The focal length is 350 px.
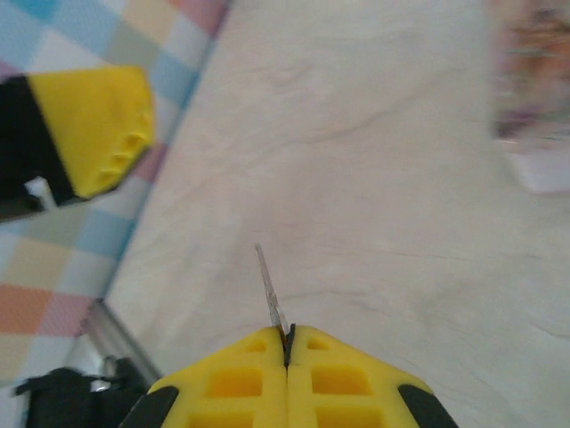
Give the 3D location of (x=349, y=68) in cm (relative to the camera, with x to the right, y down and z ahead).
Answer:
(8.3, -17.8, 42.2)

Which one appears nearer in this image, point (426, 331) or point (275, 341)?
point (275, 341)

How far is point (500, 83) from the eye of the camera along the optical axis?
8.06 inches

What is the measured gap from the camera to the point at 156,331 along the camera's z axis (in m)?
0.52

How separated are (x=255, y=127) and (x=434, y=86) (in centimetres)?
26.1

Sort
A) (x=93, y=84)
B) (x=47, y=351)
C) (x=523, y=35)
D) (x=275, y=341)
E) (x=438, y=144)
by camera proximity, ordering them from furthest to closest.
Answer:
(x=47, y=351), (x=438, y=144), (x=523, y=35), (x=93, y=84), (x=275, y=341)

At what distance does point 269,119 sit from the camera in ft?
1.64

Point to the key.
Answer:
(270,292)

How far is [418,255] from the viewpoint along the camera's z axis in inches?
11.53

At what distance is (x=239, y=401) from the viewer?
0.06 metres

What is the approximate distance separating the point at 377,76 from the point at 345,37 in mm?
97

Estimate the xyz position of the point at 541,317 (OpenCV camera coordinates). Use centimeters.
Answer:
(16.9, 6.7, 22.5)

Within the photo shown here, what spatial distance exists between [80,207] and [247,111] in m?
0.38

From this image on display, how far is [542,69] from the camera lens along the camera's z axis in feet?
0.63

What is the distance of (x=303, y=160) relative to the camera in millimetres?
425

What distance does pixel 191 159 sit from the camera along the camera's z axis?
620 millimetres

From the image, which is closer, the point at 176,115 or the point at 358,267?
the point at 358,267

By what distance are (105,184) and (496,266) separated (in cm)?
26.0
